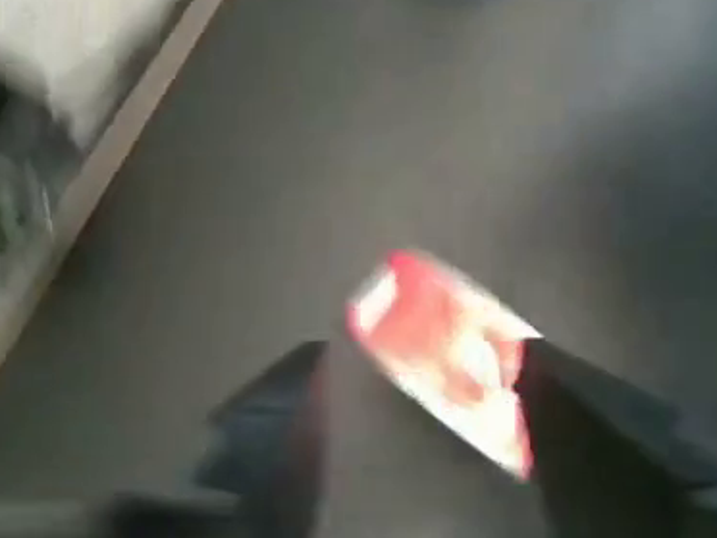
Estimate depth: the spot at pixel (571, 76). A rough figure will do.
29 cm

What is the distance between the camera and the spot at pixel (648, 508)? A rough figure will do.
7 cm

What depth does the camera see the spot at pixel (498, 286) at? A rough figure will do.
26 cm

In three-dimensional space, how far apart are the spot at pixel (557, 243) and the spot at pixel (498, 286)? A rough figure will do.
3 cm

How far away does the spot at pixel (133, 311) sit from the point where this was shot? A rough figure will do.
29 cm

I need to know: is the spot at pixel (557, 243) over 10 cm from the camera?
yes

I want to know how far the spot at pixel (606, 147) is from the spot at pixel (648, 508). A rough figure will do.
24 cm

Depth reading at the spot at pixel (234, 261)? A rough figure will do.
29 cm

